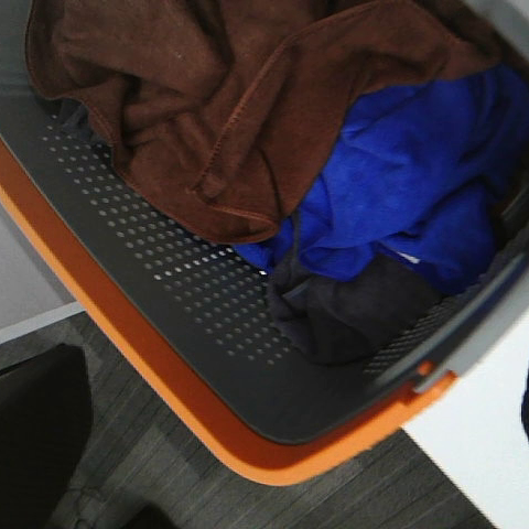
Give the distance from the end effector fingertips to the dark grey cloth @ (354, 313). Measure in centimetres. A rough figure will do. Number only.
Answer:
26
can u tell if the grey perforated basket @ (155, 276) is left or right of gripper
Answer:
left
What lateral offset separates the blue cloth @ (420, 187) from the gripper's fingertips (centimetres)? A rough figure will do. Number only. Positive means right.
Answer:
7
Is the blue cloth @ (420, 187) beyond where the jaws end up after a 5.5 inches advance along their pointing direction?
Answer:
Yes
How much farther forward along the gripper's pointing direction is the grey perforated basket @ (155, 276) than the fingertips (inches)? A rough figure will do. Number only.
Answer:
10
